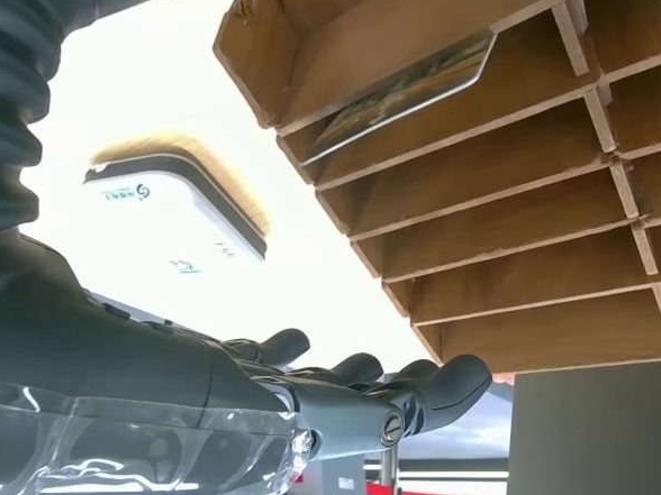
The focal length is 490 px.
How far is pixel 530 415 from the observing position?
0.881 ft

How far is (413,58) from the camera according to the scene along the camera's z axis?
0.471ft

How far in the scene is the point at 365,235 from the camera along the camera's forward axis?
194 mm

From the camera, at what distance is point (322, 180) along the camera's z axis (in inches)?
7.31

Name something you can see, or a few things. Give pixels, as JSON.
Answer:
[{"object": "key card", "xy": [410, 90]}]

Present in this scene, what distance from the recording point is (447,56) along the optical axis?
0.133 metres

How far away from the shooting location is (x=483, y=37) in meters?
0.129

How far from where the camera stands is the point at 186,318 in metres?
0.602
